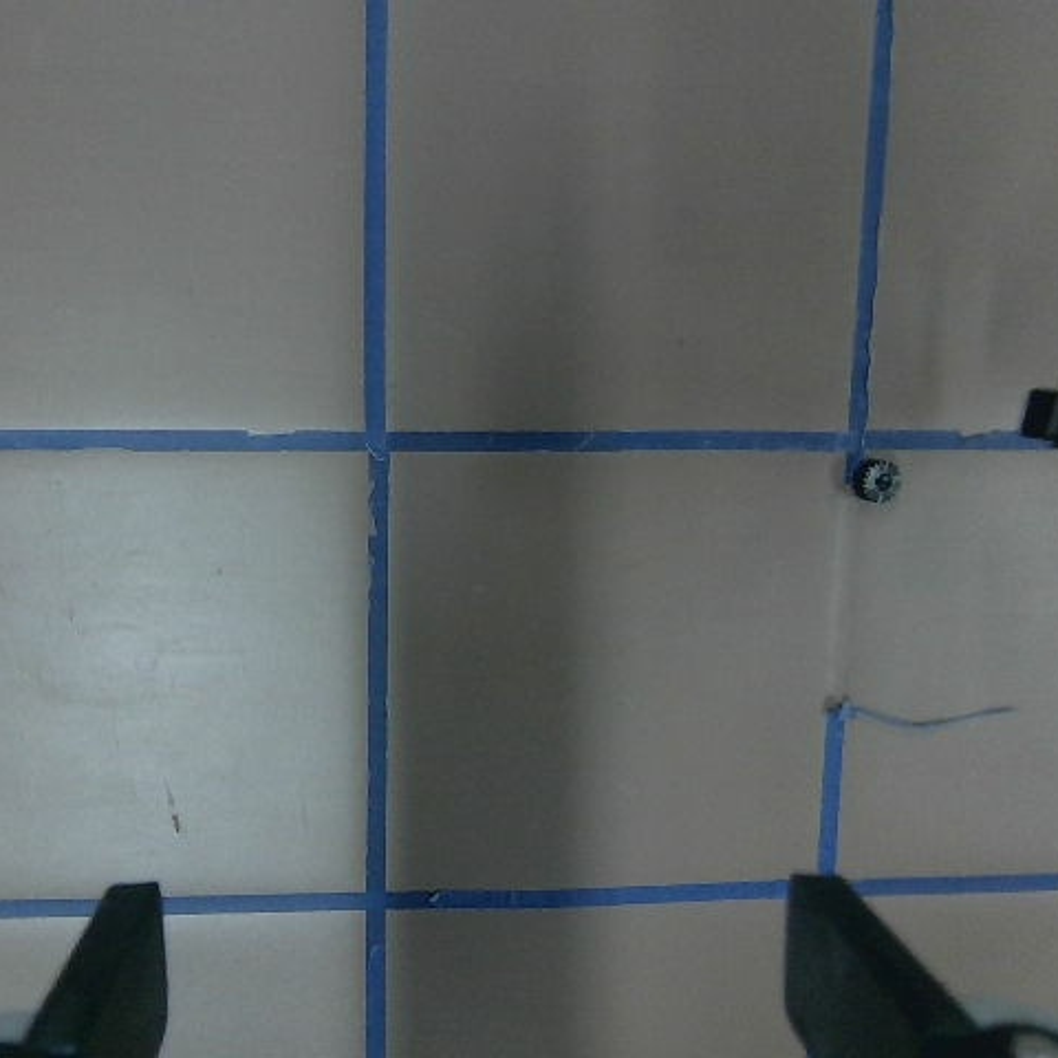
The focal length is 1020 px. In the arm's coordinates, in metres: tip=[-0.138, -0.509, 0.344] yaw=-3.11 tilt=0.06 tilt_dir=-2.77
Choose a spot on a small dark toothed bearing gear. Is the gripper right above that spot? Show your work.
Small dark toothed bearing gear: at (876, 483)
Where the gripper would land: (376, 583)
Gap right in the image: about 0.254 m
Gap up in the image: about 0.046 m
Image right, in the arm's axes = (cos(yaw), sin(yaw)) = (cos(-3.11), sin(-3.11)) = (-1.000, -0.032)
Image up, in the arm's axes = (-sin(yaw), cos(yaw)) = (0.032, -1.000)
Move = gap right * image right + gap up * image up = 0.254 * (-1.000, -0.032) + 0.046 * (0.032, -1.000) = (-0.253, -0.054) m
Goal = tip + move = (-0.138, -0.509) + (-0.253, -0.054) = (-0.391, -0.563) m
Distance to move = sqrt((-0.253)^2 + (-0.054)^2) = 0.259 m
Lined up (within 0.02 m)? 0.259 >= 0.02, so no
